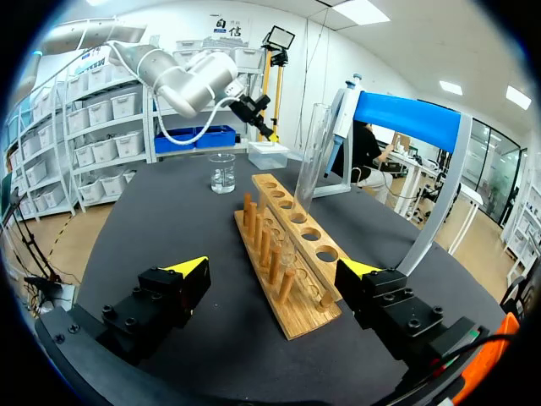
range the tube seen at x=313, y=160 to the rack seen at x=292, y=254: 12.6 cm
the tube seen at x=313, y=160 depth (from camera): 18.0 cm
farther item, the rack seen at x=292, y=254 vs point x=197, y=203: point x=197, y=203
point x=133, y=274 depth value: 18.2 cm
which nearer point x=169, y=161 or point x=252, y=131: point x=169, y=161
viewer distance to point x=392, y=72: 276.1 cm
depth to point x=361, y=98: 28.7 cm
point x=192, y=252 depth estimate: 24.7 cm
